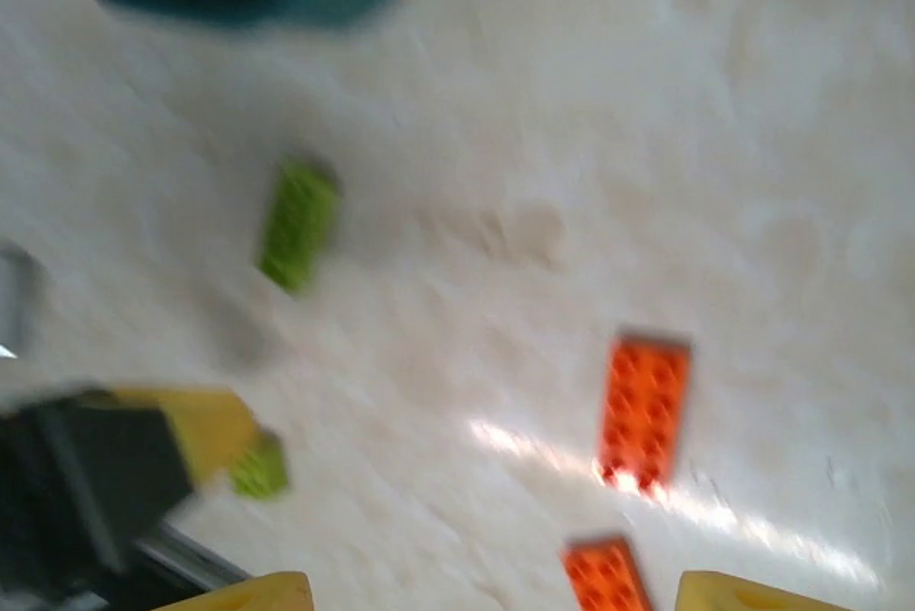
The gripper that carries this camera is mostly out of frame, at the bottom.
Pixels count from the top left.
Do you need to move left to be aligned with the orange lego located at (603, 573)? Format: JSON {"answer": false}
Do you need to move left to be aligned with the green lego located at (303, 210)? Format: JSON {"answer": true}
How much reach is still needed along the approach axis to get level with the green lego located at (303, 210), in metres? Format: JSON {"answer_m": 0.242}
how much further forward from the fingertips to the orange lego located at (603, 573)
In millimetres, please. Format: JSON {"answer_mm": 144}
